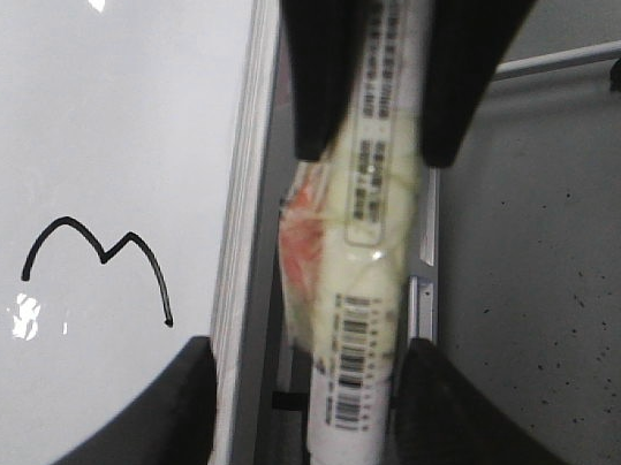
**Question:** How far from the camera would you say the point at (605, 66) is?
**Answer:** 1067 mm.

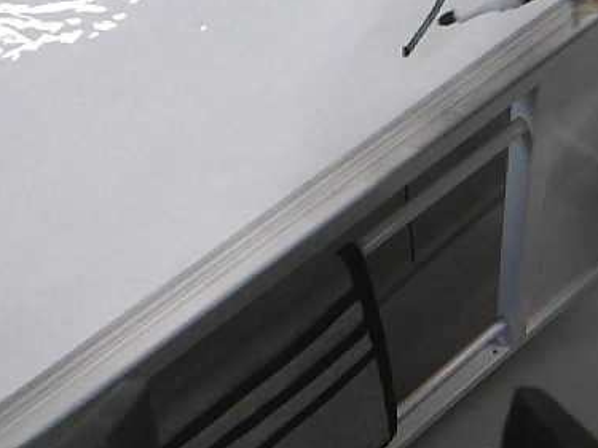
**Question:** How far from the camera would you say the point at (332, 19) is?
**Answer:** 316 mm.

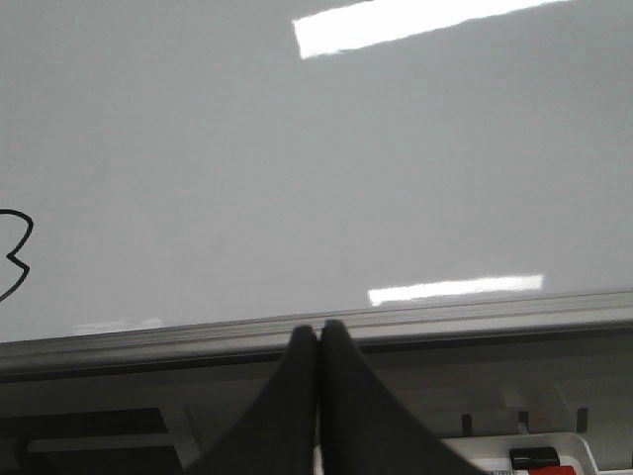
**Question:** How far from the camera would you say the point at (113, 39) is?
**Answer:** 352 mm.

